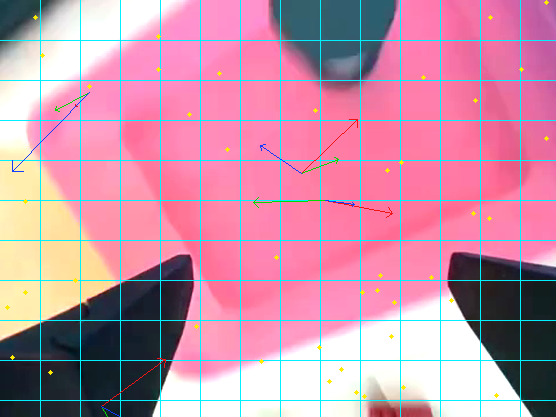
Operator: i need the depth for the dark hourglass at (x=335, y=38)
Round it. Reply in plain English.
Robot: The distance from the camera to the dark hourglass at (x=335, y=38) is 5 inches.
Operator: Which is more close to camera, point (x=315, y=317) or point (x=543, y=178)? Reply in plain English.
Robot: Between point (x=315, y=317) and point (x=543, y=178), the one that comes first in depth is point (x=543, y=178).
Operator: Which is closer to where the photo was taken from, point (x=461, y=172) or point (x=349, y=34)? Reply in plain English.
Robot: When point (x=461, y=172) and point (x=349, y=34) are compared by distance to the camera, the closer is point (x=349, y=34).
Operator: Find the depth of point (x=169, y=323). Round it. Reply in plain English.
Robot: Measured from the camera, point (x=169, y=323) is 4 inches away.
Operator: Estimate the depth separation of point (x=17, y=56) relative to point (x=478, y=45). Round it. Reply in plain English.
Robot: The camera's distance to point (x=17, y=56) is greater than its distance to point (x=478, y=45) by 2 inches.
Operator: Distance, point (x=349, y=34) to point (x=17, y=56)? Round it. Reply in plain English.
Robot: The vector from point (x=349, y=34) to point (x=17, y=56) has a length of 10 inches.
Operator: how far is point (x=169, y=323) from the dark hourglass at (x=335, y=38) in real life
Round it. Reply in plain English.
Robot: Taking depth into account, the dark hourglass at (x=335, y=38) and point (x=169, y=323) are 4 inches apart.
